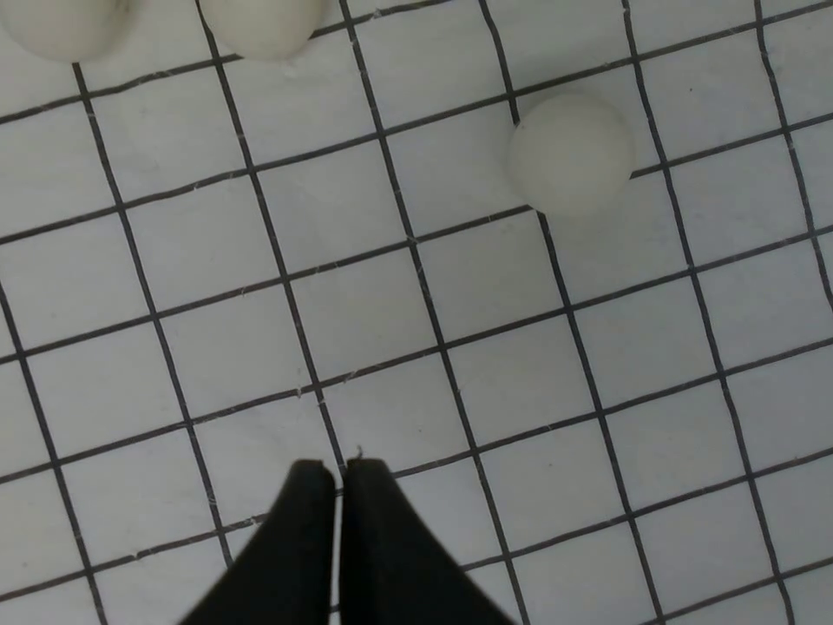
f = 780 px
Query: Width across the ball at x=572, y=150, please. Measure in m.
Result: 0.039 m
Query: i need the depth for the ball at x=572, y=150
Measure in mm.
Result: 251 mm
